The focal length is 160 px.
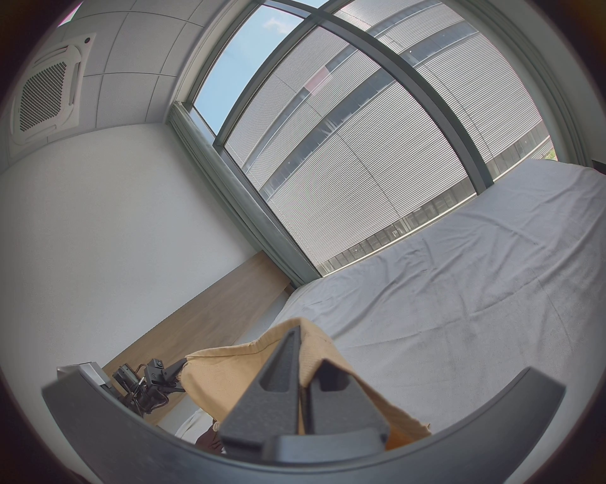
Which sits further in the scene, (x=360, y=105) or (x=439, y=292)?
(x=360, y=105)

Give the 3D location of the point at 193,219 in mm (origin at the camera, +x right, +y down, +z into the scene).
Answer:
(-913, -186, 1202)

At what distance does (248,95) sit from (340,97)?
0.804 metres

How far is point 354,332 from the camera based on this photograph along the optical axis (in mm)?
529

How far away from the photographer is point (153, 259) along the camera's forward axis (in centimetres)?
85.5

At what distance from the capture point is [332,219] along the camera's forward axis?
1.212 metres

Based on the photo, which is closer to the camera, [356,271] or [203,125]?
[356,271]

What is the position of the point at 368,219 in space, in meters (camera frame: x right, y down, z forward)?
(0.455, -0.156, 1.088)

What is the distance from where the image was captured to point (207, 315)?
88.5 centimetres

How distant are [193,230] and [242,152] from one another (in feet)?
2.781

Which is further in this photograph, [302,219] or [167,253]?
[302,219]

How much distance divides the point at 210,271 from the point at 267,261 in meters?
0.490

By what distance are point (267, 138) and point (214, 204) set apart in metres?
0.776

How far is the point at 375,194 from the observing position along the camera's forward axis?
100.6 cm

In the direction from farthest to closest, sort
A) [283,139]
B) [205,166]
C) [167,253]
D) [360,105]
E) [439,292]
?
[205,166]
[283,139]
[167,253]
[360,105]
[439,292]

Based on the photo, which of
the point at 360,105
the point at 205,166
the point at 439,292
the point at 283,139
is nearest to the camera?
the point at 439,292

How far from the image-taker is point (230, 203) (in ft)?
4.476

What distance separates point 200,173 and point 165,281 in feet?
3.694

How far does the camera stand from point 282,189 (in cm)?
132.1

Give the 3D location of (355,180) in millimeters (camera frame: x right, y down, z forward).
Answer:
(355, -418, 1032)

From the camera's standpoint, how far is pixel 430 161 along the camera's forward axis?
0.771 m

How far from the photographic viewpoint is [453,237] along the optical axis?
544 mm

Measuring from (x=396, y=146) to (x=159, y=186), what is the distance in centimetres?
185.6
